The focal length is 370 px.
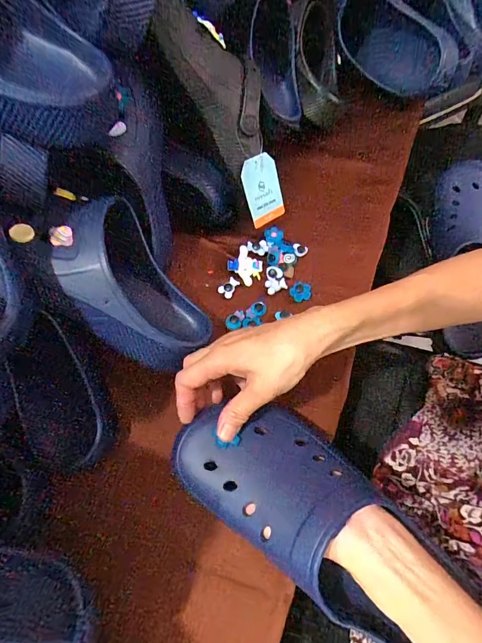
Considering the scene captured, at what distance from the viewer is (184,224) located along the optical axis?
0.47m

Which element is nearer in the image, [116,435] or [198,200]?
[116,435]

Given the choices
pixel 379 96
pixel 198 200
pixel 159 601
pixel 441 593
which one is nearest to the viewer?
pixel 441 593

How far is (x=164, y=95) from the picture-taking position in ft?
1.30

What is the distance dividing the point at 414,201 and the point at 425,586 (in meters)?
0.54

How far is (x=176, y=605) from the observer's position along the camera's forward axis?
0.32 m

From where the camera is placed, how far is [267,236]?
490 millimetres

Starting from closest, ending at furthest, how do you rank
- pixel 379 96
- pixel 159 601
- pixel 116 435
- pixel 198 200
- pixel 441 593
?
1. pixel 441 593
2. pixel 159 601
3. pixel 116 435
4. pixel 198 200
5. pixel 379 96

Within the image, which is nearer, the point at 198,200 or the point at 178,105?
the point at 178,105

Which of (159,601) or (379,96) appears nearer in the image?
(159,601)

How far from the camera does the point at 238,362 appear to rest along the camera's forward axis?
0.958 feet

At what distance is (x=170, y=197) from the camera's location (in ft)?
1.49

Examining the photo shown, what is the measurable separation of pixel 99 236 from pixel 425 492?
0.43 m

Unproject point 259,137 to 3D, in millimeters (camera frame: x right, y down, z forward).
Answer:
(22, -217, 433)

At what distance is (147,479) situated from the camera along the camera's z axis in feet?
1.25

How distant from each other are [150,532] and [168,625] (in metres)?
0.07

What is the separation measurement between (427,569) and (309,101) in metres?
0.56

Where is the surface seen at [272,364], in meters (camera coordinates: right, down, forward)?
(0.025, 0.033, 0.285)

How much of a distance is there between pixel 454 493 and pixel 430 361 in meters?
0.18

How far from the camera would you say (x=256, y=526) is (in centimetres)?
28.2

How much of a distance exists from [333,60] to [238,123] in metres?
0.34

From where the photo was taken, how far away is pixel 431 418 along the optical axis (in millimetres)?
438

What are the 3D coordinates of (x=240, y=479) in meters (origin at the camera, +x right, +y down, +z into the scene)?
(-0.001, 0.128, 0.299)
